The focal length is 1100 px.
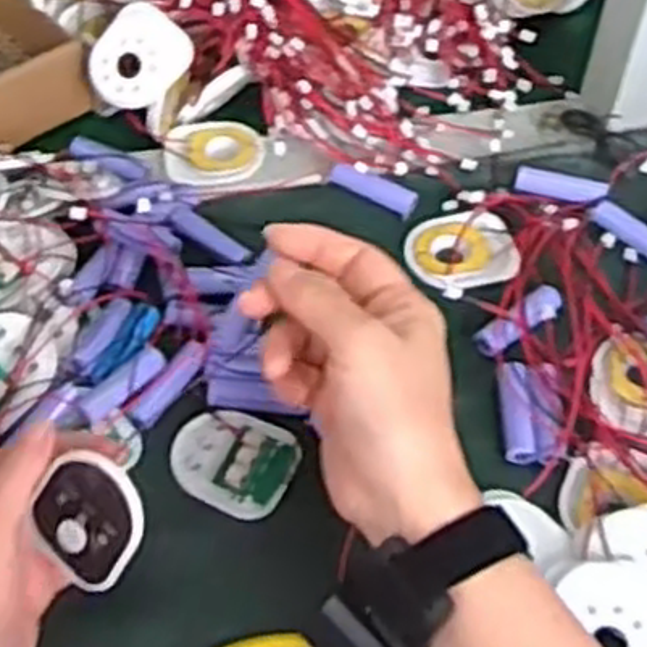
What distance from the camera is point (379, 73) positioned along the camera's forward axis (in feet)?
2.088

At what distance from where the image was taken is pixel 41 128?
634mm

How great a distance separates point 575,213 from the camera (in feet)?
2.001

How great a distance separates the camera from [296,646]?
1.513ft

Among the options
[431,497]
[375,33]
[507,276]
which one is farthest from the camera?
[375,33]

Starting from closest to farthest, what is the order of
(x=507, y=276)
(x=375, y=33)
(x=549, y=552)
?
(x=549, y=552)
(x=507, y=276)
(x=375, y=33)

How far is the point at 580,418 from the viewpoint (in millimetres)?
526

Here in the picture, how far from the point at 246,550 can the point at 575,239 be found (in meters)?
0.241

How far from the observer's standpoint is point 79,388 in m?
0.524

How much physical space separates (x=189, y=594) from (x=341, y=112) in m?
0.278

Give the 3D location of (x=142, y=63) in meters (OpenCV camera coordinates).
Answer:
(-0.103, -0.148, 0.611)

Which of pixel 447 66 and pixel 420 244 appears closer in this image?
pixel 420 244

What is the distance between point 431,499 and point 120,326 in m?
0.213

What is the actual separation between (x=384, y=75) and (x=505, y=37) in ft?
0.293

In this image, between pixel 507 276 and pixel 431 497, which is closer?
pixel 431 497

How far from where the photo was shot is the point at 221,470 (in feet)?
1.684

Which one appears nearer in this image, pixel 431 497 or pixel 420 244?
pixel 431 497

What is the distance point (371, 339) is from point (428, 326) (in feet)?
0.117

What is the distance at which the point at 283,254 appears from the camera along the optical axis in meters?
0.465

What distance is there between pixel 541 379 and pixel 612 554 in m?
0.092

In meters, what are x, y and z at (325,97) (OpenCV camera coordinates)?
(0.000, -0.128, 0.617)

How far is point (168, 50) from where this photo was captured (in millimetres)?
612

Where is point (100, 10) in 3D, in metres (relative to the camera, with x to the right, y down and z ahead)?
(-0.136, -0.191, 0.652)
